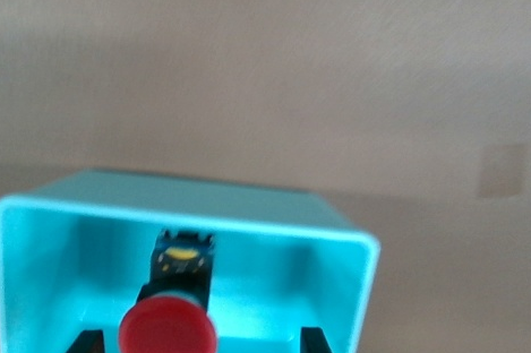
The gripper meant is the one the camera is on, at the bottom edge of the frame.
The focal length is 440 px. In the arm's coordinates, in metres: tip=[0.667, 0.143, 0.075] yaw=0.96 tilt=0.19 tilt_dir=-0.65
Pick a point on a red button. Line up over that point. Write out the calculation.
Red button: pixel (168, 339)
Where the gripper would land: (203, 343)
Error right in the picture ≈ -0.013 m
Error up in the picture ≈ 0.002 m
Picture right, in the arm's axes = (cos(yaw), sin(yaw)) = (cos(0.96), sin(0.96)) = (0.574, 0.819)
Picture up, in the arm's axes = (-sin(yaw), cos(yaw)) = (-0.819, 0.574)
Move = error right × picture right + error up × picture up = -0.013 × (0.574, 0.819) + 0.002 × (-0.819, 0.574) = (-0.009, -0.009) m
New position = tip + move = (0.667, 0.143) + (-0.009, -0.009) = (0.658, 0.134) m
Distance to move = √((-0.009)² + (-0.009)²) = 0.013 m
Lined up before the move (within 0.02 m)? 0.013 < 0.02, so yes
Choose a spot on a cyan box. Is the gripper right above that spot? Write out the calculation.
Cyan box: pixel (75, 238)
Where the gripper would land: (203, 343)
Error right in the picture ≈ -0.073 m
Error up in the picture ≈ 0.014 m
Picture right, in the arm's axes = (cos(yaw), sin(yaw)) = (cos(0.96), sin(0.96)) = (0.574, 0.819)
Picture up, in the arm's axes = (-sin(yaw), cos(yaw)) = (-0.819, 0.574)
Move = error right × picture right + error up × picture up = -0.073 × (0.574, 0.819) + 0.014 × (-0.819, 0.574) = (-0.053, -0.052) m
New position = tip + move = (0.667, 0.143) + (-0.053, -0.052) = (0.614, 0.091) m
Distance to move = √((-0.053)² + (-0.052)²) = 0.074 m
Lined up (within 0.02 m)? 0.074 ≥ 0.02, so no
